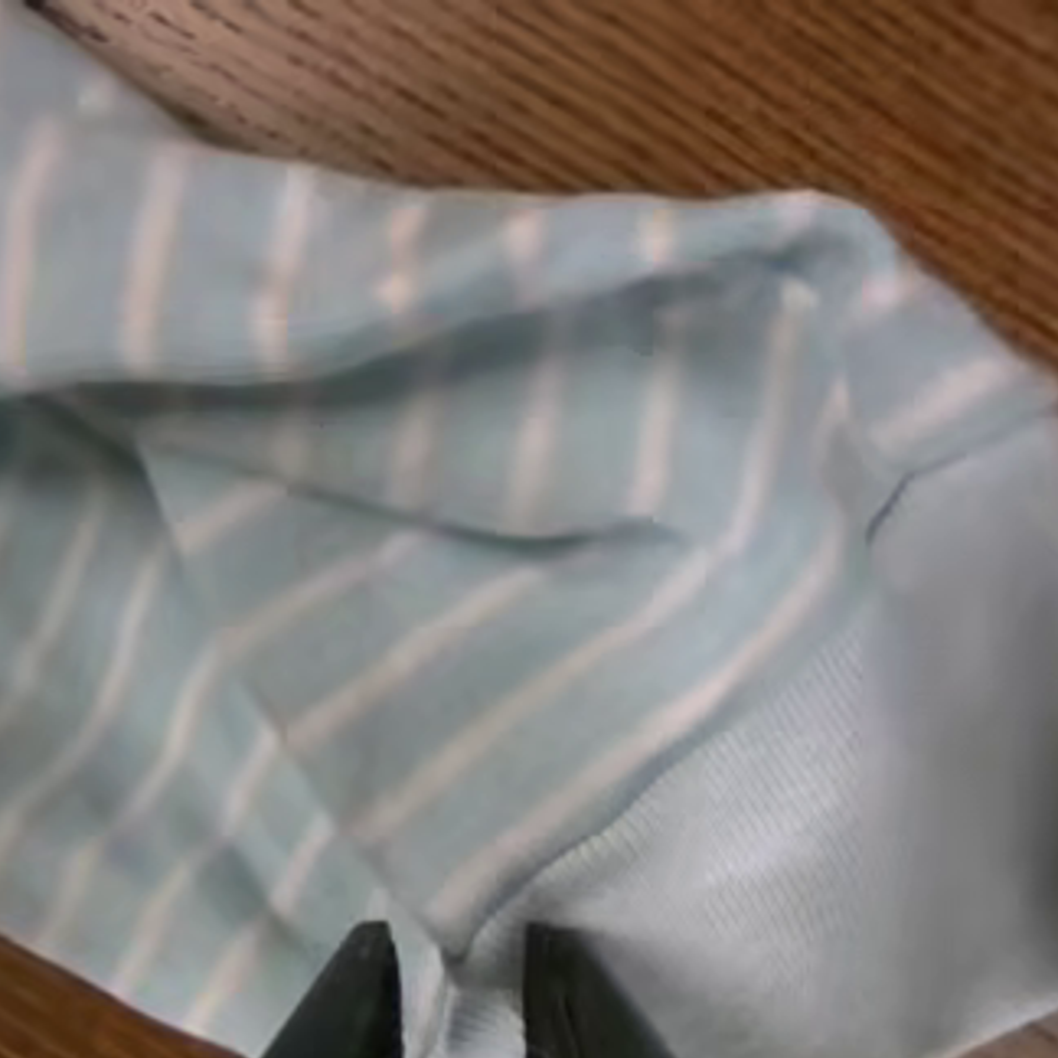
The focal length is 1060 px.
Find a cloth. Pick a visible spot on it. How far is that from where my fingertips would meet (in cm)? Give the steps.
Where the fingertips would meet: pixel (484, 972), depth: about 9.5 cm
Cloth: pixel (259, 550), depth: about 11.0 cm
Forward = object depth - fingertip depth = 11.0 - 9.5 = 1.5 cm
Right of the fingertips: about -2.3 cm
Down from the fingertips: about -3.8 cm
Straight-line distance = sqrt(forward^2 + right^2 + down^2) = sqrt(1.5^2 + (-2.3)^2 + (-3.8)^2) = 4.7 cm
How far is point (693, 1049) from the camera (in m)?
0.115
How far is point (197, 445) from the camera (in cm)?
10.8
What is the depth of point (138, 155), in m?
0.099
